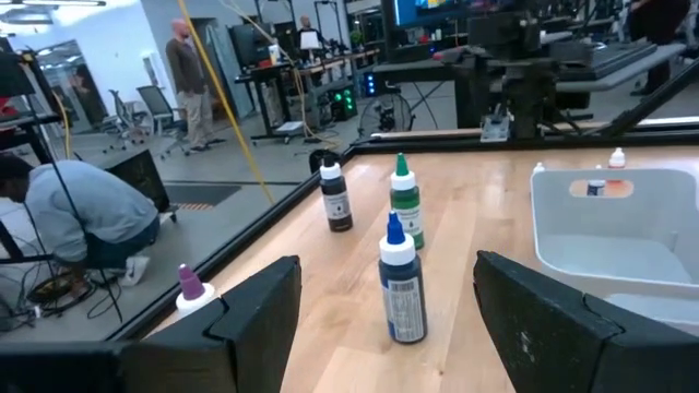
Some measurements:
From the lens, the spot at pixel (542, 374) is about 7 cm away.
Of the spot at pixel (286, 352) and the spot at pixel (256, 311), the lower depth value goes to the spot at pixel (256, 311).
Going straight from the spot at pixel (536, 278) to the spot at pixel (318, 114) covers 434 cm.
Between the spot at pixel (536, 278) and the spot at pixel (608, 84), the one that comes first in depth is the spot at pixel (536, 278).
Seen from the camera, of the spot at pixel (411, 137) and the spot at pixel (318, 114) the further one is the spot at pixel (318, 114).
